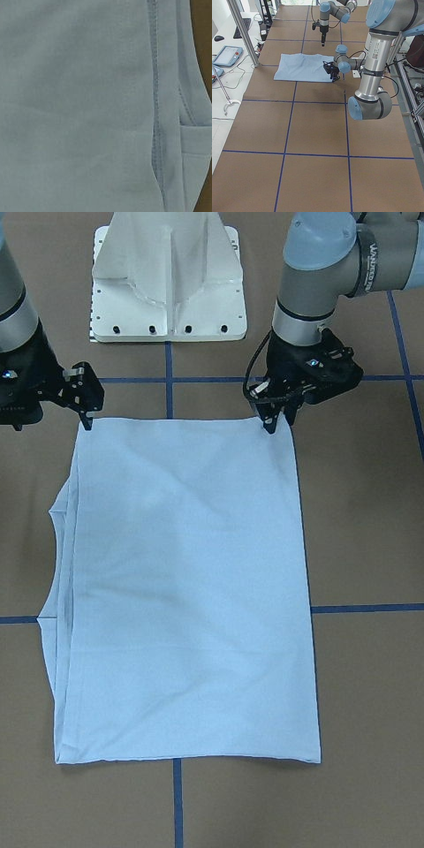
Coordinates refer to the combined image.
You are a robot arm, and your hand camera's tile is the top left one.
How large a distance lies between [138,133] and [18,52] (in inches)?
3.66

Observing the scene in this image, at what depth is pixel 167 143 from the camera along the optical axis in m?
0.267

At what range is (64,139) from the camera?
28.0 centimetres

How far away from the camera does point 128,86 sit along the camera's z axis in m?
0.271

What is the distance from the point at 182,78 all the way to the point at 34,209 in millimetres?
127

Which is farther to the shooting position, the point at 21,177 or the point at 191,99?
the point at 21,177

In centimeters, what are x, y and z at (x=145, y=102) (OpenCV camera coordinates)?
(2.5, -0.2, 26.9)

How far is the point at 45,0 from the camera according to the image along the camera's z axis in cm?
27.7

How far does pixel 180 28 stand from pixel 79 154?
103 millimetres

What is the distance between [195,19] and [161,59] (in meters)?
0.032

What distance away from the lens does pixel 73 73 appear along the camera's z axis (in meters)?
0.276

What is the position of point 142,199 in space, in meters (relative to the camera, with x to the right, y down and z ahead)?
(0.023, 0.059, 0.271)

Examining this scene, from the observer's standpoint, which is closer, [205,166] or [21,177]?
[205,166]

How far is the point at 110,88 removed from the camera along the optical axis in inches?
10.75

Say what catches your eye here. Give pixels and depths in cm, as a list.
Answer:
- tucked sleeve (197, 136): 26.4 cm

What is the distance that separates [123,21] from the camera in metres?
0.270

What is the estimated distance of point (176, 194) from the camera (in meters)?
0.267
